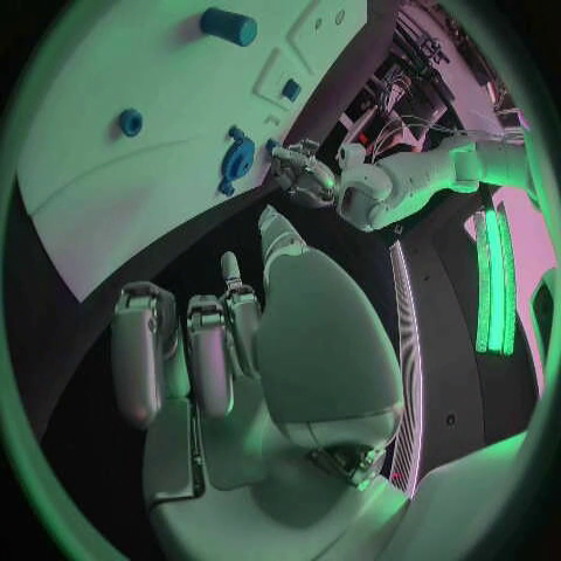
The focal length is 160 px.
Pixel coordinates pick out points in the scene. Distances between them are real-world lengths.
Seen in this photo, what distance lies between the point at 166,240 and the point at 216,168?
4.50 inches

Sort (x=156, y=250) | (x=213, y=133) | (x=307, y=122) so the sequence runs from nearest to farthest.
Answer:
1. (x=213, y=133)
2. (x=156, y=250)
3. (x=307, y=122)

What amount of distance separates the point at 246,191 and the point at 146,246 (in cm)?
23.2

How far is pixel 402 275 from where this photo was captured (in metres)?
1.765

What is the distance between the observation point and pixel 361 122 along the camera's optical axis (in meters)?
1.037

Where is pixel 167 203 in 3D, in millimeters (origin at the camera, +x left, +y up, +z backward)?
(128, 72, -151)

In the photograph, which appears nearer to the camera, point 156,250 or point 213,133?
point 213,133

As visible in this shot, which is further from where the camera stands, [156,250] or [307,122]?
[307,122]

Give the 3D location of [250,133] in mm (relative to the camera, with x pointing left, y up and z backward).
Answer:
(38, 174, -192)

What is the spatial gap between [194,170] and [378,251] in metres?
2.301

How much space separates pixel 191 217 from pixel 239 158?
0.333 ft

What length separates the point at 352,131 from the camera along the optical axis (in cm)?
114.1

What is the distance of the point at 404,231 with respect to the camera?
6.683ft

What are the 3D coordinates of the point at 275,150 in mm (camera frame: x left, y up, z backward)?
(2, 189, -248)

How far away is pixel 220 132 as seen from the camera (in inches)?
5.72

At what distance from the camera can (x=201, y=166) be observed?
0.161 meters

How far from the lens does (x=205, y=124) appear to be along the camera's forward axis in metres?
0.119

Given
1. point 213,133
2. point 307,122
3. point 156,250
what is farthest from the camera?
point 307,122

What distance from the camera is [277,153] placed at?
9.83 inches

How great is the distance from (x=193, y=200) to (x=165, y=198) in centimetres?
5.4

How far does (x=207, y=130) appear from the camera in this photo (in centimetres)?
12.8

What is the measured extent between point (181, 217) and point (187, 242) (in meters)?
0.080

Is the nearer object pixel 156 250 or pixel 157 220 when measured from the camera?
pixel 157 220
